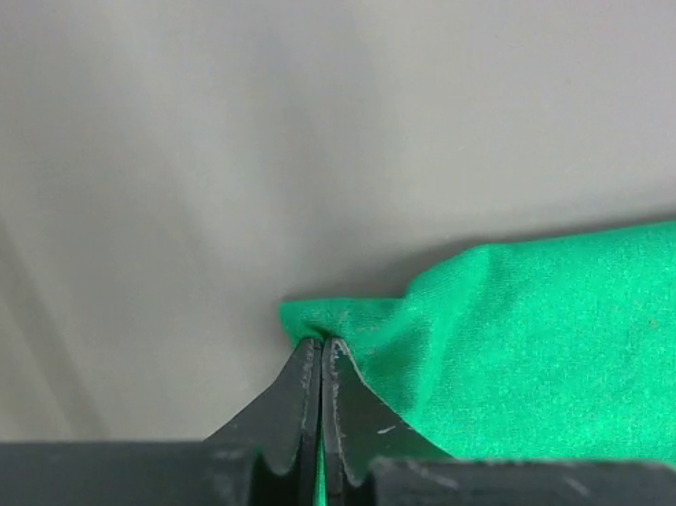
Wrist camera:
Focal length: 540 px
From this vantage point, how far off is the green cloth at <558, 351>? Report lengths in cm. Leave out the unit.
15.0
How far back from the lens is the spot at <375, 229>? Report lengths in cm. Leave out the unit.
14.3
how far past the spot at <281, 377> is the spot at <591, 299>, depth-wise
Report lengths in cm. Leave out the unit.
3.7
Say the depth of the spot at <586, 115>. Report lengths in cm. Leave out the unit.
14.1
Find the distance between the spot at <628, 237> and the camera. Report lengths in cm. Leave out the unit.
14.5
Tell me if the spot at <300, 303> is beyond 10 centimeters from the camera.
yep
